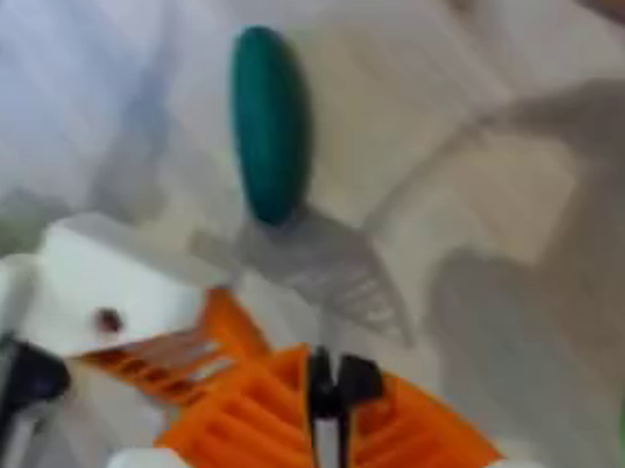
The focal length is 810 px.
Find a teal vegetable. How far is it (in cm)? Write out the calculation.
Pixel: (270, 93)
Edges: (262, 26), (280, 224)
Apparent size = √((280 − 262)² + (224 − 26)²) = 199 px
Actual size ≈ 9.0 cm
Distance = focal length × actual size / apparent size = 810 × 9.0 / 199 = 36.6 cm
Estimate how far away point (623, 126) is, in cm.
35.4
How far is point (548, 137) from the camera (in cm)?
36.3
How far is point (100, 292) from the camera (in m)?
0.24
